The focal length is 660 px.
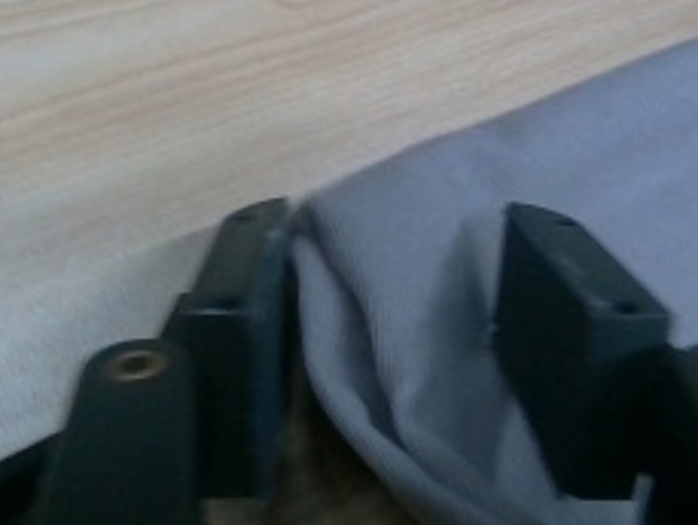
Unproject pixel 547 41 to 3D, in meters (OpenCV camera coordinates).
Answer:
(0.045, -0.051, 0.150)

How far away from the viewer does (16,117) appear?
11.7 cm

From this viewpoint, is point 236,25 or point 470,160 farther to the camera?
point 236,25

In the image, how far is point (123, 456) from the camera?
0.189 feet

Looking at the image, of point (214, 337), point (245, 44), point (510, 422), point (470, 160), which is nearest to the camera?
point (214, 337)

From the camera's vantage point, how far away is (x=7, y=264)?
106 mm

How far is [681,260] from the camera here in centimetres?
11.4

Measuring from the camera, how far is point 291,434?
0.092m

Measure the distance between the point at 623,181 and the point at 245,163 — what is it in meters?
0.070

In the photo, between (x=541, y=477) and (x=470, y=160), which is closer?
(x=541, y=477)

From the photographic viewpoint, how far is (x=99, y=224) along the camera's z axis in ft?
0.366

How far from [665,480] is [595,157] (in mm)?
71

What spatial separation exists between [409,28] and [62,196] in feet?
0.265

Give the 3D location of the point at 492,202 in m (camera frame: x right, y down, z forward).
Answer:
(0.024, -0.010, 0.110)

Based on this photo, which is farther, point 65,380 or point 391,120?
point 391,120

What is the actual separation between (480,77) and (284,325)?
0.262 ft

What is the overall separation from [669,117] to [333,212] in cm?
7.9

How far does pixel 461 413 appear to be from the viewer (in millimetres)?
92

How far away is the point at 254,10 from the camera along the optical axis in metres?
0.138

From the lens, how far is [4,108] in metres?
0.117

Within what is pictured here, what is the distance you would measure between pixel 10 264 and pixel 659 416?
0.096 meters

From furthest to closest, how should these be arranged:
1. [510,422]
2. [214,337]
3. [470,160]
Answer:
[470,160]
[510,422]
[214,337]

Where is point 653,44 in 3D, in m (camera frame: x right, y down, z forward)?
(0.072, -0.052, 0.157)
